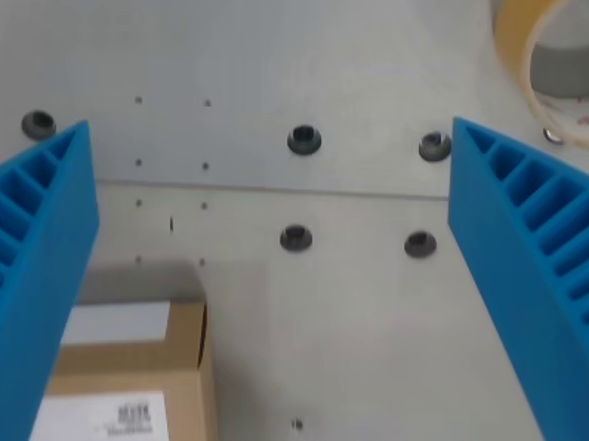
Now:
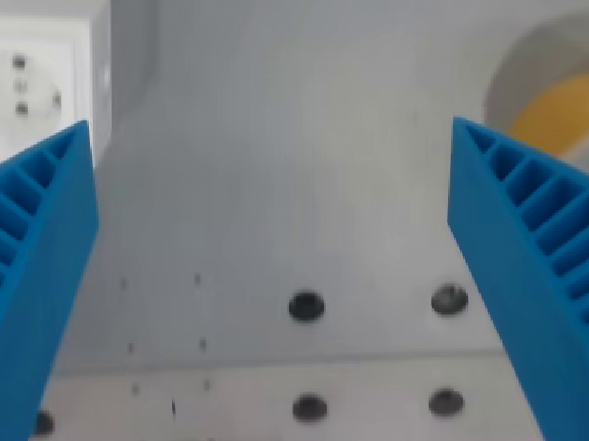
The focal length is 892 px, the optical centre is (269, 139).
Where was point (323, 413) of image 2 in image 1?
[308, 245]
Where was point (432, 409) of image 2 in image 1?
[408, 250]
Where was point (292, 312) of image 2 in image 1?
[290, 145]
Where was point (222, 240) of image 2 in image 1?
[234, 68]
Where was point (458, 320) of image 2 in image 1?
[440, 167]
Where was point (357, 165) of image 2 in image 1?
[366, 7]
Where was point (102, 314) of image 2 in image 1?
[116, 128]
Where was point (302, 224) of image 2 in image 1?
[309, 60]
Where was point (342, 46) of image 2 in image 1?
out of view
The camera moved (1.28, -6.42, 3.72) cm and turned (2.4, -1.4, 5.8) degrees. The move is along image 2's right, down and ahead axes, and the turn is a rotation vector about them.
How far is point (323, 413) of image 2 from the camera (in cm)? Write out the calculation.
In image 1: (308, 245)
Lens distortion: small
Corrected for the turn = (308, 245) rotated by (-2.4, 1.4, -5.8) degrees = (343, 278)
Shift in y = 278 - 413 = -135 px
Pixels from centre = 278 - 139 = 139 px
Depth = (focal length * move down - pixels from centre * move ahead) / shift = (892 * (-6.42) - 139 * 3.72) / (-135) = (-5726.64 - 517.08) / (-135) = -6243.72 / (-135) = 46.2 cm
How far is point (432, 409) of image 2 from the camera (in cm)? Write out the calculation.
In image 1: (408, 250)
Lens distortion: small
Corrected for the turn = (408, 250) rotated by (-2.4, 1.4, -5.8) degrees = (444, 273)
Shift in y = 273 - 409 = -136 px
Pixels from centre = 273 - 139 = 134 px
Depth = (focal length * move down - pixels from centre * move ahead) / shift = (892 * (-6.42) - 134 * 3.72) / (-136) = (-5726.64 - 498.48) / (-136) = -6225.12 / (-136) = 45.8 cm
